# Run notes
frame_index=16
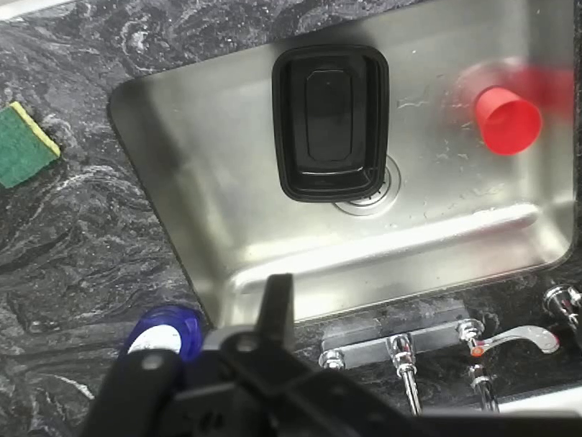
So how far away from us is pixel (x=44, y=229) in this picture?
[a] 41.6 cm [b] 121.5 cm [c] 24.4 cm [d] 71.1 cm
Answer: [d] 71.1 cm
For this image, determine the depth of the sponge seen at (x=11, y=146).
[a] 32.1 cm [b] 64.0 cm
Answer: [b] 64.0 cm
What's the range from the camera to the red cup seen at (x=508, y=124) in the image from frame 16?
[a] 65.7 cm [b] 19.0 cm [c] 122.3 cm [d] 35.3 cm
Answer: [a] 65.7 cm
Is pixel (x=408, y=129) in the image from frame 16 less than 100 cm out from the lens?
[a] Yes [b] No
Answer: [a] Yes
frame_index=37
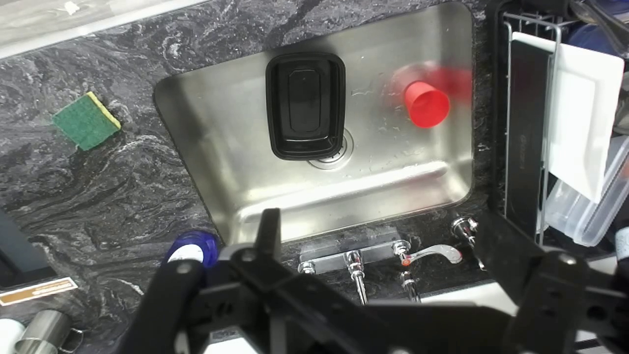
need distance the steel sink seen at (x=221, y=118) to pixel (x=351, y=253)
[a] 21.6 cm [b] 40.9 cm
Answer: [b] 40.9 cm
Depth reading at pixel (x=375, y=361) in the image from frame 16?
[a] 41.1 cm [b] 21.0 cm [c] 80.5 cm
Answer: [c] 80.5 cm
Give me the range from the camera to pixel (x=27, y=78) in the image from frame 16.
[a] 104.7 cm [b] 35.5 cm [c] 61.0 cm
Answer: [c] 61.0 cm
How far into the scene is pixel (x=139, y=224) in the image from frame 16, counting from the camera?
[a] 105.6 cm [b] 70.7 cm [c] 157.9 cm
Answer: [b] 70.7 cm
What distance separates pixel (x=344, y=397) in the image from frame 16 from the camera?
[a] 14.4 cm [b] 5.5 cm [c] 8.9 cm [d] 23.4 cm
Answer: [c] 8.9 cm
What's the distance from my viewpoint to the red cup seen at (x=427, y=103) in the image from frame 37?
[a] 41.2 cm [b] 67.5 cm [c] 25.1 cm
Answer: [b] 67.5 cm
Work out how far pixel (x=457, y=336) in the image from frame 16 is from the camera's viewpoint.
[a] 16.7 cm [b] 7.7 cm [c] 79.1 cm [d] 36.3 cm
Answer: [c] 79.1 cm
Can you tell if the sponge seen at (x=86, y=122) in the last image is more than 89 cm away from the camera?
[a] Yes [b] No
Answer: [b] No
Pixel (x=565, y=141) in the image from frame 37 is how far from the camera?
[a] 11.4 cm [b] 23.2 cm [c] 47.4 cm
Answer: [c] 47.4 cm
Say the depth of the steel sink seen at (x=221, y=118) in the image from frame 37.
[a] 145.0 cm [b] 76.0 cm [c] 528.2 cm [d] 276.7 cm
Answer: [b] 76.0 cm
